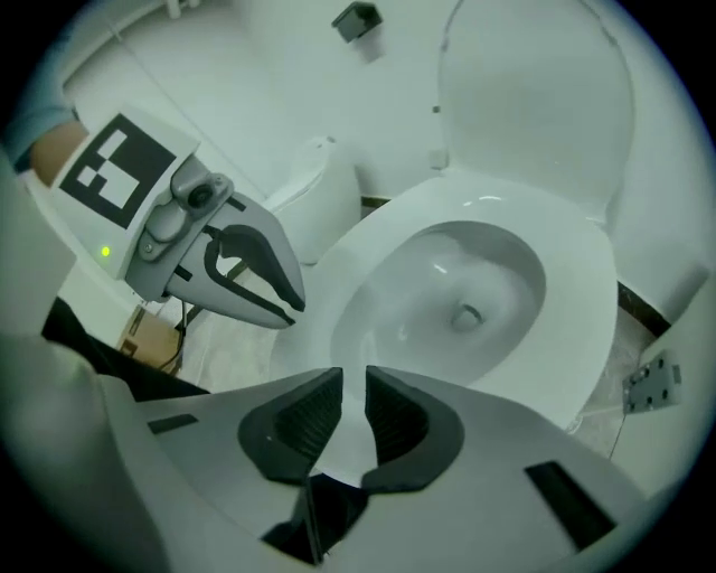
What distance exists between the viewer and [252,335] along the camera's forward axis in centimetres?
80.0

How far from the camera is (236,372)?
2.236ft

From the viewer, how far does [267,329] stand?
78.4cm

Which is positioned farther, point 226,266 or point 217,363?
point 226,266

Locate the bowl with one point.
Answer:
(492, 274)

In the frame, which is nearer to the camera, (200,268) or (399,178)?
(200,268)

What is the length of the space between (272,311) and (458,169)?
0.415 meters

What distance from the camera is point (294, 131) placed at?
1072mm

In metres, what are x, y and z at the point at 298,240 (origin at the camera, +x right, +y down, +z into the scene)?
(-0.295, -0.233, 0.832)

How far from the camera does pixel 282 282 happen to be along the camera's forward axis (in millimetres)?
145

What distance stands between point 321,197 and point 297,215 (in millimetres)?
151

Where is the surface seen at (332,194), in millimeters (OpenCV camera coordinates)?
(-116, -462, 797)

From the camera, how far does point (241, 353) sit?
2.458 feet

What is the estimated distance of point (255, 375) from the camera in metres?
0.635

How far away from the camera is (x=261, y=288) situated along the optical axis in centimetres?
107.3

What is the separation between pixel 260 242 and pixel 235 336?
1001mm

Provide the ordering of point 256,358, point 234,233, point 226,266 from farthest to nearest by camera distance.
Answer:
point 226,266, point 256,358, point 234,233

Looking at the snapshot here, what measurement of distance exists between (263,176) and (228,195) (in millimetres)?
1482
